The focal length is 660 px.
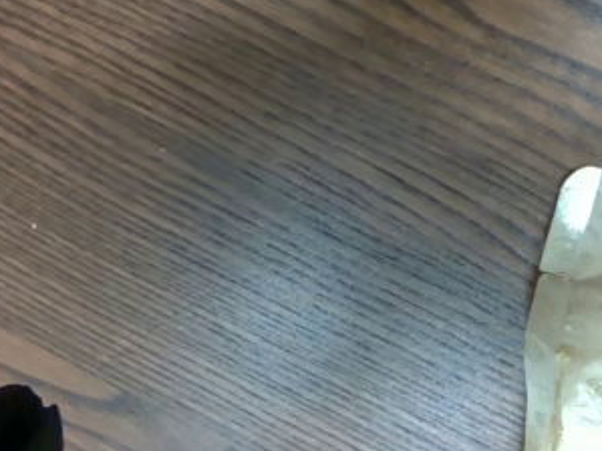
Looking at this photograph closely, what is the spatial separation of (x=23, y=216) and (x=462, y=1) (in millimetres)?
143

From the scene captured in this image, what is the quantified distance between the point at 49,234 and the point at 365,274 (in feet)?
0.319

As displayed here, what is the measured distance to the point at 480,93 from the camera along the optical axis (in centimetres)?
15.2

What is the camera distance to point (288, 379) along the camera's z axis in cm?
20.1

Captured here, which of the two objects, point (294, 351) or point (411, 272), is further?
point (294, 351)

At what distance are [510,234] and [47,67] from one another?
132 millimetres

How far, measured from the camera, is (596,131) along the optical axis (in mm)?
148

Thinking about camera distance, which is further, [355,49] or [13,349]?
[13,349]

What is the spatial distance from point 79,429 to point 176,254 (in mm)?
83

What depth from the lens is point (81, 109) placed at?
185 mm

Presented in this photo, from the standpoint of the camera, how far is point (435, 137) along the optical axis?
0.160 metres

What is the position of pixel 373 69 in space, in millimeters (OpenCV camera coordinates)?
(18, -38, 158)

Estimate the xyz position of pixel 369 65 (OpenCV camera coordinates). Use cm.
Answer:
(1.7, -3.9, 15.8)

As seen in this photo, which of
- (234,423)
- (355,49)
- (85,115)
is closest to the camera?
(355,49)

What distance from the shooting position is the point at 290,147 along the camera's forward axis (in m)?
0.172

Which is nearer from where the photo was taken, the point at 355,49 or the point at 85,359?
the point at 355,49

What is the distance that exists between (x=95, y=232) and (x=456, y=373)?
113 mm

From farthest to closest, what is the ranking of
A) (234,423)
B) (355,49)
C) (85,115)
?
(234,423) → (85,115) → (355,49)

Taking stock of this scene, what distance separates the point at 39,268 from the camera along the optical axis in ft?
0.694

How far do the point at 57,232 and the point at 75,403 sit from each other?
6.3 centimetres

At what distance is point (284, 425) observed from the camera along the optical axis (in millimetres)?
208

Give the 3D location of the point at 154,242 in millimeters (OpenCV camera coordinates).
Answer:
(-42, 5, 196)

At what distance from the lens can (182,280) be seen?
198 millimetres
